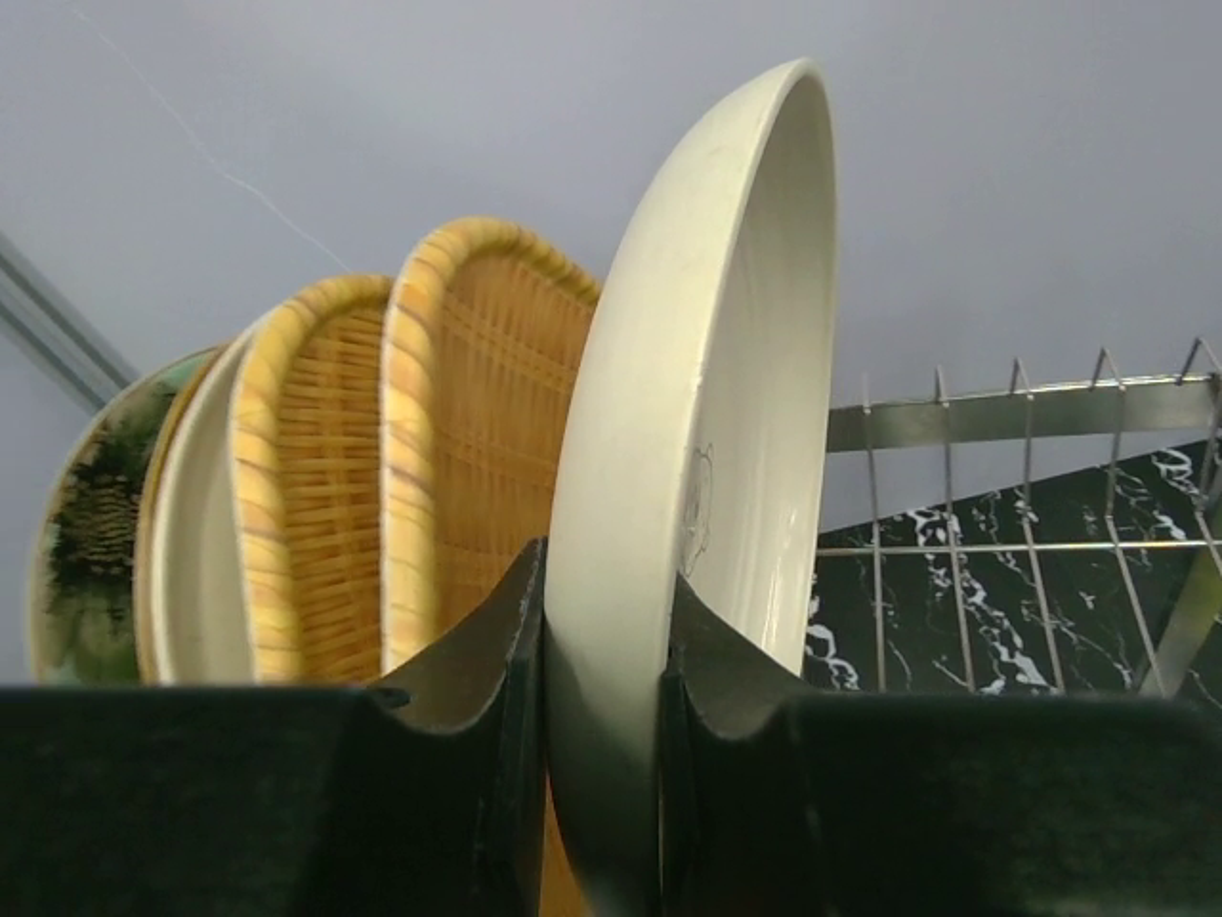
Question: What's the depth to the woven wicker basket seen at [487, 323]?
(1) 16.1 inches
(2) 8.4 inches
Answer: 2

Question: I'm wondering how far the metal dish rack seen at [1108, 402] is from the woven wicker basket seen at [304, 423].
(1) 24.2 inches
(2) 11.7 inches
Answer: 2

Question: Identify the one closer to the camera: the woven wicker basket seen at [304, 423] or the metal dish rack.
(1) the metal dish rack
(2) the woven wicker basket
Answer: 2

